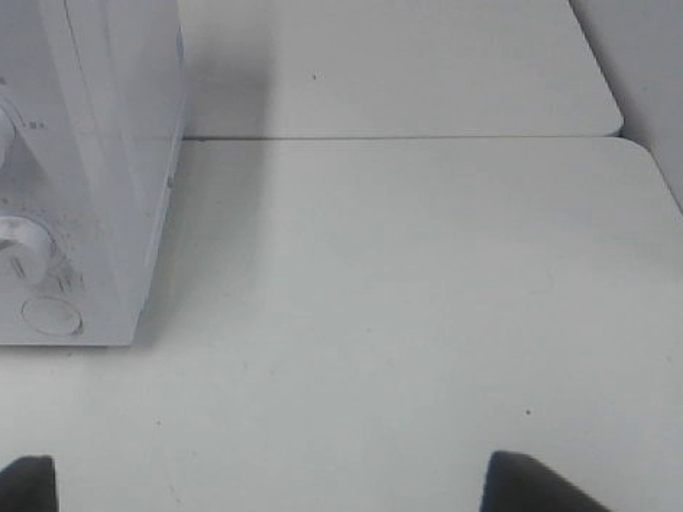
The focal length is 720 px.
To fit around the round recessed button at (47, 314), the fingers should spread 3.6 centimeters.
